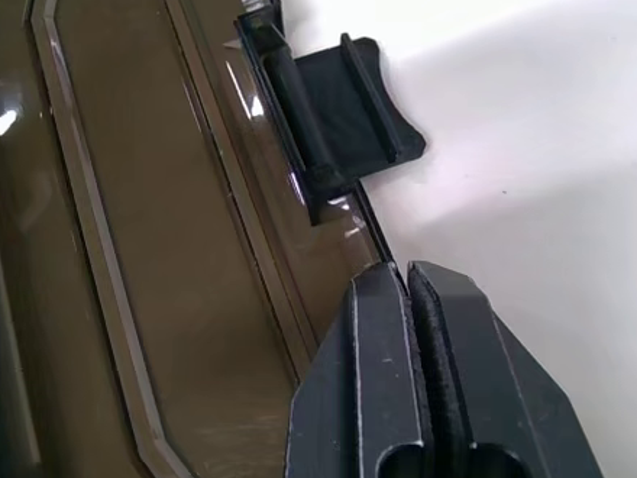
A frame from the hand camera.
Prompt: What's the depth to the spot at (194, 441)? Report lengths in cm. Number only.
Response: 8.8

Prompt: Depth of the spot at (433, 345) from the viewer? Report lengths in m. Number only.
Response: 0.066

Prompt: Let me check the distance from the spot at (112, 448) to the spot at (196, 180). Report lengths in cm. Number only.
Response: 4.7

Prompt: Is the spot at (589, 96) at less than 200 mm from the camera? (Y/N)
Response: Y

